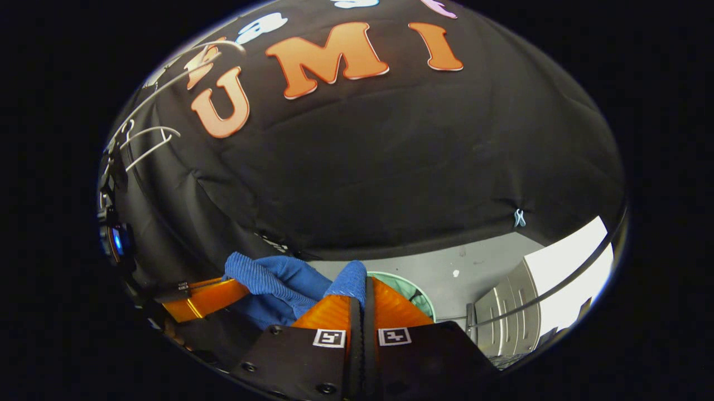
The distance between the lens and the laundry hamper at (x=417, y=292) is 47 cm.
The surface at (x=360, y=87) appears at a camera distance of 49 cm.
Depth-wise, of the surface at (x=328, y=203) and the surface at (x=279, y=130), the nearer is the surface at (x=279, y=130).
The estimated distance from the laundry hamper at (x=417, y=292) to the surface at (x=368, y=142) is 62 cm.
